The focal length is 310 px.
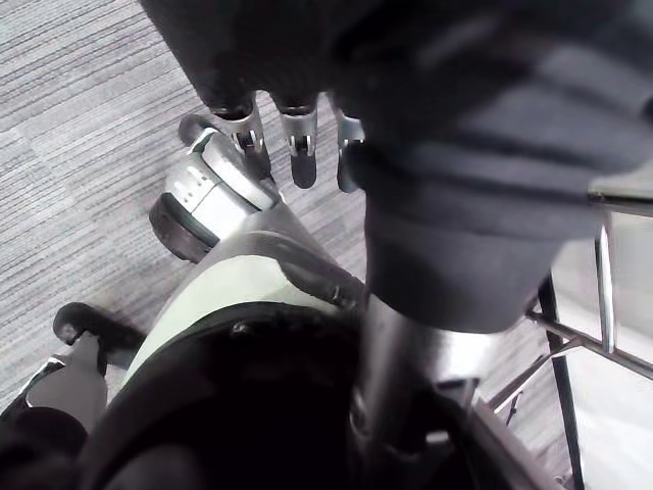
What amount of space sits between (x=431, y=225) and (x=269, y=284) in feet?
0.417

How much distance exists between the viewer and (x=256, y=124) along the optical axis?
145 millimetres

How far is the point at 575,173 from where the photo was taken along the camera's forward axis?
0.057 m

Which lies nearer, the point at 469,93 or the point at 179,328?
the point at 469,93

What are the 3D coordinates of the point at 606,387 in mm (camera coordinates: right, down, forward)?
(894, 437, 1013)

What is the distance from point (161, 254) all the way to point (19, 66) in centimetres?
33.7

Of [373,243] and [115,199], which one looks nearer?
[373,243]

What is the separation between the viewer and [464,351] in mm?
75

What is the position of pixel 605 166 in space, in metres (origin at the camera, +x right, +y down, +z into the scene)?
(0.050, -0.016, 0.057)

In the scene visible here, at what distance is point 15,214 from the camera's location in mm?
488

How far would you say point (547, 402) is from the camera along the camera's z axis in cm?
127.6

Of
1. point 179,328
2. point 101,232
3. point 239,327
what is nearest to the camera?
point 239,327

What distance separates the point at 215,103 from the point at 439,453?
13.5 centimetres

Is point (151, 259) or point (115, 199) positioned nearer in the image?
point (115, 199)

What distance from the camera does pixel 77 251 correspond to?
529 millimetres

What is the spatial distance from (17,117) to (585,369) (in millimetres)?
1591

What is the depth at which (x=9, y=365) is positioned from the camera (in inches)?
21.14

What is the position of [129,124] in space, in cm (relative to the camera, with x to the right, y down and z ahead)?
(-33.8, -21.4, 50.7)

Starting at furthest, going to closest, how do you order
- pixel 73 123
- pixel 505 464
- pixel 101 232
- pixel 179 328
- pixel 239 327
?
1. pixel 101 232
2. pixel 73 123
3. pixel 179 328
4. pixel 239 327
5. pixel 505 464

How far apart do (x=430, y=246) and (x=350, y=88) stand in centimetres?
3.7

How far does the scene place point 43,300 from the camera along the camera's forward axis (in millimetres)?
531

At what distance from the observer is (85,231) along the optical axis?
20.70 inches

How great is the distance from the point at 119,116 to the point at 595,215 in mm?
632
